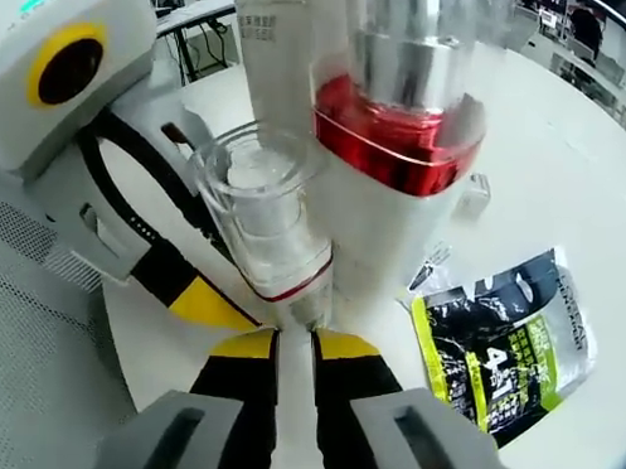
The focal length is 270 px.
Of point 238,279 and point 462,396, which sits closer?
point 462,396

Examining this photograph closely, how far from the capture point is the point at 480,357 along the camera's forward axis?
12.6 cm

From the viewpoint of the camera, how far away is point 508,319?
5.34 inches

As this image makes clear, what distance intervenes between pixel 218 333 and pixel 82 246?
9.8cm

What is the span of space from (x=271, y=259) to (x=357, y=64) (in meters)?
0.06

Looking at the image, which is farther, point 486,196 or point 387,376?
point 486,196

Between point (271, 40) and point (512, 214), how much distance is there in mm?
228

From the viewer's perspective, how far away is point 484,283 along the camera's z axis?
15.5 centimetres

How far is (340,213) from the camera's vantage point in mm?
71

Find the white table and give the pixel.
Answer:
(603, 175)

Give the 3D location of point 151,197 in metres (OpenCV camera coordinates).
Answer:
(-0.156, -0.034, 0.223)

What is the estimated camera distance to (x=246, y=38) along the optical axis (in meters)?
0.07

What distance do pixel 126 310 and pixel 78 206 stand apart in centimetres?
11.7

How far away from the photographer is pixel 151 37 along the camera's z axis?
6.1 cm

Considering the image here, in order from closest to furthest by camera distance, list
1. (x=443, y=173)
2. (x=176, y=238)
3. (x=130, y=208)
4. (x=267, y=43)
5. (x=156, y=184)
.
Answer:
(x=443, y=173) → (x=267, y=43) → (x=130, y=208) → (x=176, y=238) → (x=156, y=184)

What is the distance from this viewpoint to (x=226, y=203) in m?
0.07

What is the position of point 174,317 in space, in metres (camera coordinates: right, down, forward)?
(-0.092, 0.058, 0.156)

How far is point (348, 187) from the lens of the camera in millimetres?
62
